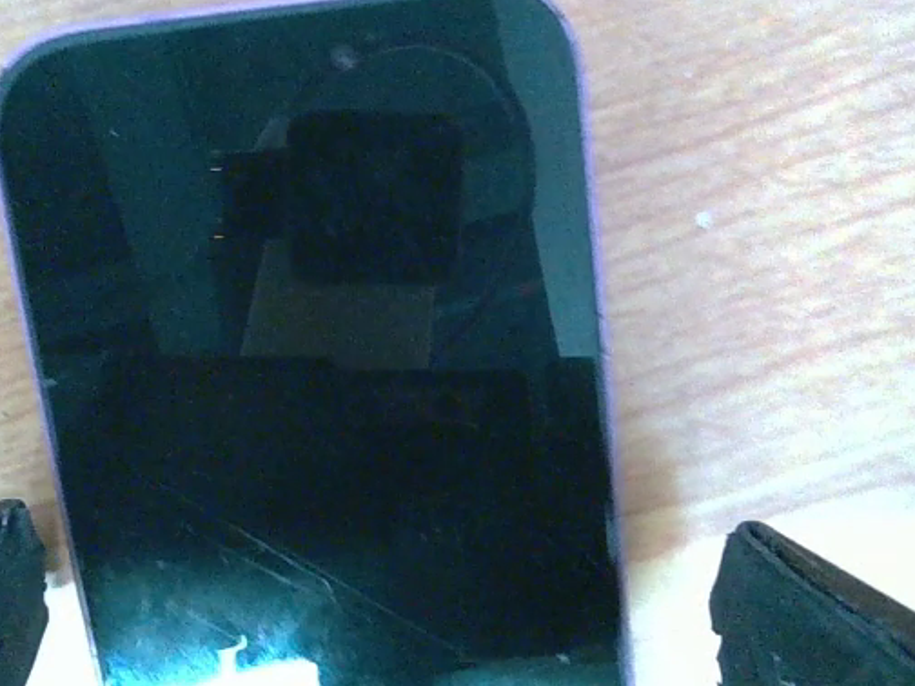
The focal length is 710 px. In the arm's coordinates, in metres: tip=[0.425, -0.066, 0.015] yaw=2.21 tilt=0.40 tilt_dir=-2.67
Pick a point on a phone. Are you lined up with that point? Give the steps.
Phone: at (298, 220)
Going straight down, the gripper lands at: (383, 537)
Offset right in the image ≈ -0.011 m
Offset up in the image ≈ 0.043 m
Image right, in the arm's axes = (cos(yaw), sin(yaw)) = (cos(2.21), sin(2.21)) = (-0.597, 0.803)
Image up, in the arm's axes = (-sin(yaw), cos(yaw)) = (-0.803, -0.597)
Move = offset right * image right + offset up * image up = -0.011 * (-0.597, 0.803) + 0.043 * (-0.803, -0.597) = (-0.028, -0.035) m
Goal = tip + move = (0.425, -0.066) + (-0.028, -0.035) = (0.397, -0.101) m
Length of the move = sqrt((-0.028)^2 + (-0.035)^2) = 0.045 m
Lined up (within 0.02 m)? 0.045 >= 0.02, so no
